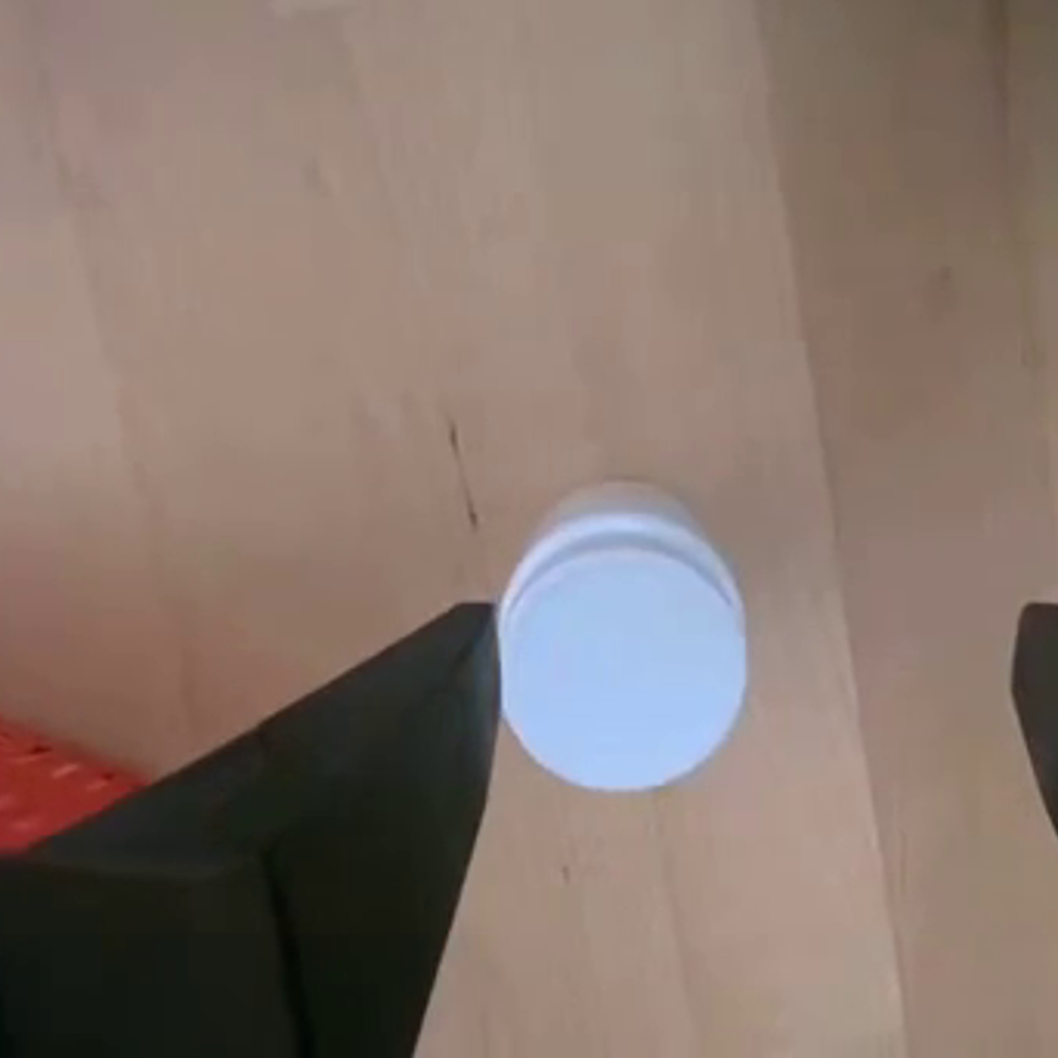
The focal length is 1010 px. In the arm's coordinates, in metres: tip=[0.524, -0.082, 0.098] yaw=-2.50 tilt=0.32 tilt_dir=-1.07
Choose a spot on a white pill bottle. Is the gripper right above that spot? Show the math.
White pill bottle: at (623, 679)
Going straight down, the gripper lands at: (715, 628)
Offset right in the image ≈ -0.013 m
Offset up in the image ≈ -0.007 m
Image right, in the arm's axes = (cos(yaw), sin(yaw)) = (cos(-2.50), sin(-2.50)) = (-0.801, -0.598)
Image up, in the arm's axes = (-sin(yaw), cos(yaw)) = (0.598, -0.801)
Move = offset right * image right + offset up * image up = -0.013 * (-0.801, -0.598) + (-0.007) * (0.598, -0.801) = (0.006, 0.013) m
Target = tip + move = (0.524, -0.082) + (0.006, 0.013) = (0.530, -0.069) m
Length of the move = sqrt(0.006^2 + 0.013^2) = 0.014 m
Lined up (within 0.02 m)? 0.014 < 0.02, so yes
